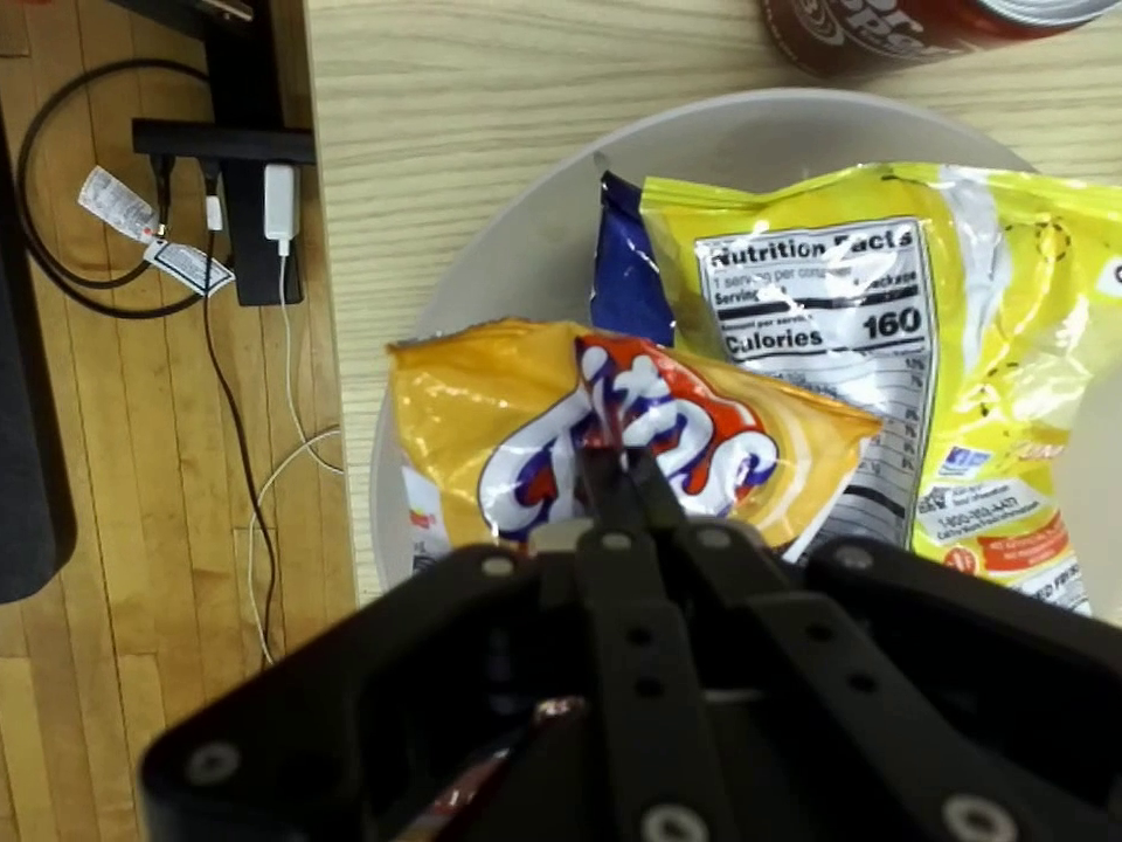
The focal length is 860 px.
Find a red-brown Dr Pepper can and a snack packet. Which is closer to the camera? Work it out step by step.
Red-brown Dr Pepper can: at (845, 36), depth ~ 23.2 cm
Snack packet: at (934, 290), depth ~ 18.1 cm
Comparison: 18.1 < 23.2
Answer: snack packet
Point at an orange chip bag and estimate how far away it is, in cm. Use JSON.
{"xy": [518, 393], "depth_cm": 17.1}
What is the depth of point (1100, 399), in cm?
23.0
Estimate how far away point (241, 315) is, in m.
1.102
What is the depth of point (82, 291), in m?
1.067
